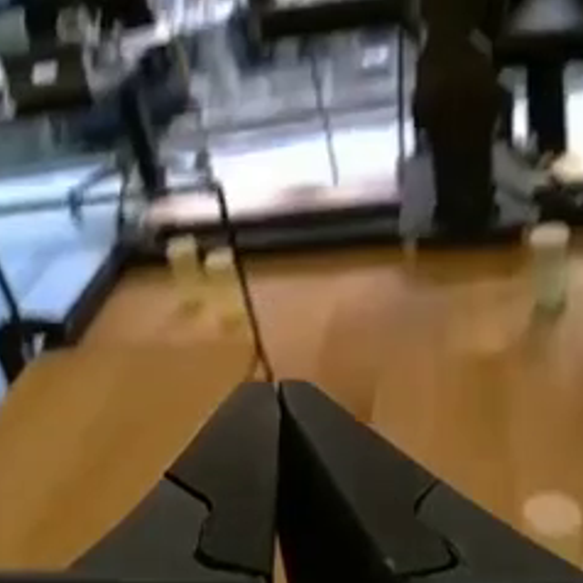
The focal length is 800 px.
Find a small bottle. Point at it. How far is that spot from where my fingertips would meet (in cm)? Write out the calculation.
Where the fingertips would meet: pixel (279, 420), depth ≈ 11.0 cm
Small bottle: pixel (549, 236), depth ≈ 63.9 cm
Forward = object depth − fingertip depth = 63.9 − 11.0 = 52.9 cm
Right of the fingertips ≈ 26.8 cm
Down from the fingertips ≈ -5.6 cm
Distance = √(forward² + right² + down²) = √(52.9² + 26.8² + (-5.6)²) = 59.6 cm
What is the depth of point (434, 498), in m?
0.07
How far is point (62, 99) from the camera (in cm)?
231.6
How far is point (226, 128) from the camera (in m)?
3.32
